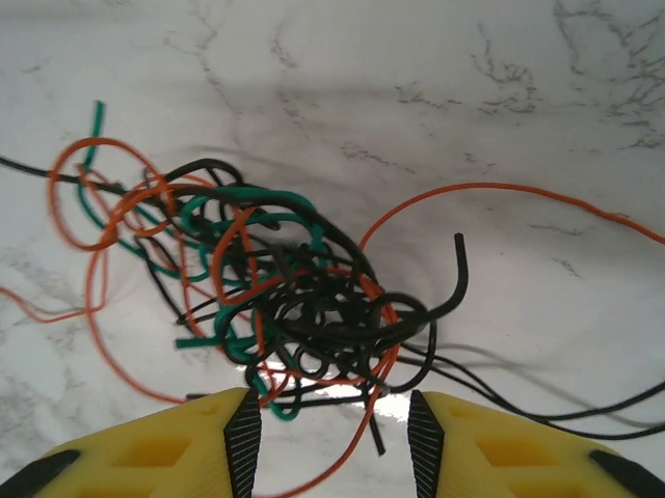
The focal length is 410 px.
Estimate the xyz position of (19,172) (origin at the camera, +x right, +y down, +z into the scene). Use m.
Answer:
(-0.175, -0.044, 0.226)

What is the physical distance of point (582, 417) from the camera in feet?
0.466

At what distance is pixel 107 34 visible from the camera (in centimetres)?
19.3

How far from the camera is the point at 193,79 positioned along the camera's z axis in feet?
0.589

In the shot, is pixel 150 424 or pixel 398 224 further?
pixel 398 224

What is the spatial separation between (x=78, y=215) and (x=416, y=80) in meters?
0.182

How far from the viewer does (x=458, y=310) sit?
152 millimetres

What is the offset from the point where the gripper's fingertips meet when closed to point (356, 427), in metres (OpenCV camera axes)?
(0.010, 0.040, 0.082)

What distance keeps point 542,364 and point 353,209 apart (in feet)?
0.292

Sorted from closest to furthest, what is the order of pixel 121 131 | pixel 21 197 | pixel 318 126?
1. pixel 318 126
2. pixel 121 131
3. pixel 21 197

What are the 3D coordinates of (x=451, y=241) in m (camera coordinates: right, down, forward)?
(0.043, -0.004, 0.150)

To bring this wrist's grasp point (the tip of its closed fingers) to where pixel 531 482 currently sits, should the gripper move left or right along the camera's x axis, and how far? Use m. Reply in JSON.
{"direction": "right", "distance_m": 0.028}

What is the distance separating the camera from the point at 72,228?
0.217m

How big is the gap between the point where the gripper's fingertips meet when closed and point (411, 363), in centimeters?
7.4

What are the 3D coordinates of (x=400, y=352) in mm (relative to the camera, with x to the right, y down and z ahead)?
(27, 40, 162)

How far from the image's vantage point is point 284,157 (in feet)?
0.555

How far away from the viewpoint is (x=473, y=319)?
0.151m

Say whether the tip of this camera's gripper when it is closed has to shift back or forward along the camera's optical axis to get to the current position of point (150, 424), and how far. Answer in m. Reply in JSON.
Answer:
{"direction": "back", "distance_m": 0.021}

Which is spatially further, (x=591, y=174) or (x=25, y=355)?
(x=25, y=355)

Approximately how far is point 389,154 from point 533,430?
10.9 cm

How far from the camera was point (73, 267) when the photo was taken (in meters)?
0.221

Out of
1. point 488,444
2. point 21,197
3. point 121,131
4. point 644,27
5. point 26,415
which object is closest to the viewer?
point 488,444

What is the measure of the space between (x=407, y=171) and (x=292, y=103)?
0.055 m

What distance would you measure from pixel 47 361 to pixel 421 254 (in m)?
0.226

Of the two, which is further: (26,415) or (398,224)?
(26,415)

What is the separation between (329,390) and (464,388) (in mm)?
54

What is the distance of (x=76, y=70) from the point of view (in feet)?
0.664
